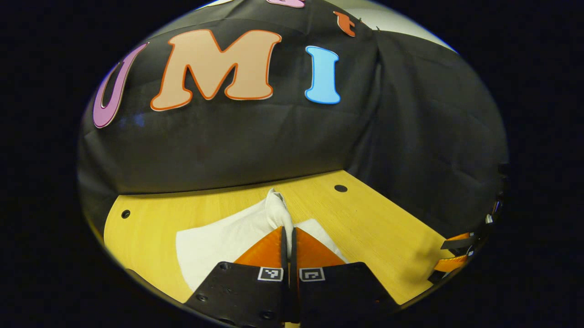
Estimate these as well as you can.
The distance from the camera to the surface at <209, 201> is 414 mm.
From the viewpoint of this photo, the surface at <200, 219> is 328 mm away.
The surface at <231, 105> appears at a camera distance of 333 mm.
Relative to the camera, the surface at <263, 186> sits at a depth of 523 mm.
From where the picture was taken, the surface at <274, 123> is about 411 mm away.
